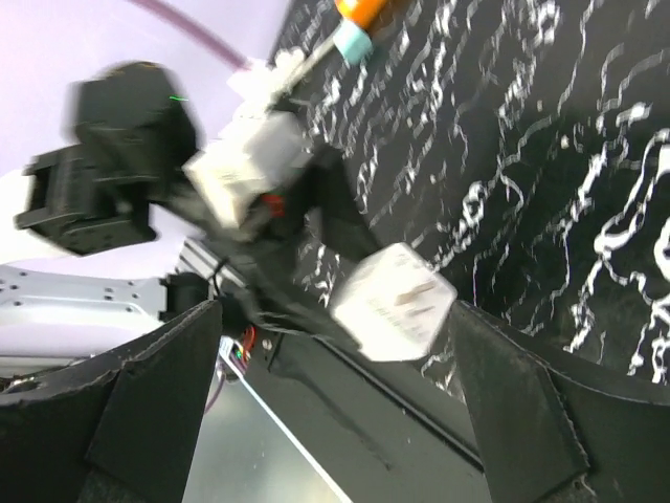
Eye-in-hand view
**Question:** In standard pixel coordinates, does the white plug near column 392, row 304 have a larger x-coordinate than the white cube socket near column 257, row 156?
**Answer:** yes

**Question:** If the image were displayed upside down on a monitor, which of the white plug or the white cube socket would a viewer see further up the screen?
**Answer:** the white plug

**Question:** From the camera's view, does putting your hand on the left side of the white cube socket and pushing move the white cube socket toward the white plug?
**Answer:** yes

